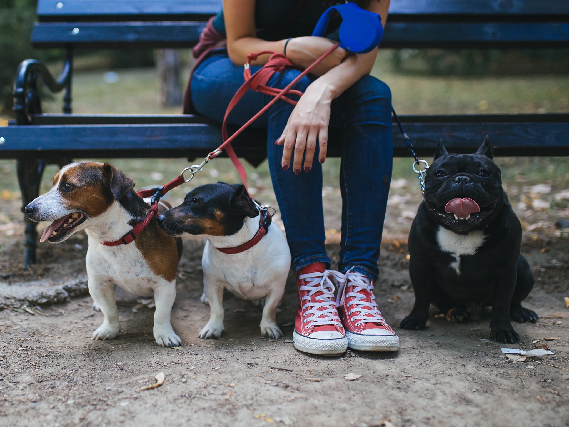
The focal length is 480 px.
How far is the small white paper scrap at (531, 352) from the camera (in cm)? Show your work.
Opposite edges: (502, 351), (553, 353)
Physical span ≈ 22.1 cm
Span in pixels = sqrt((553 - 502)^2 + (353 - 351)^2) = 51 px
Depth = focal length * physical span / span in pixels = 480 * 22.1 / 51 = 208.0 cm
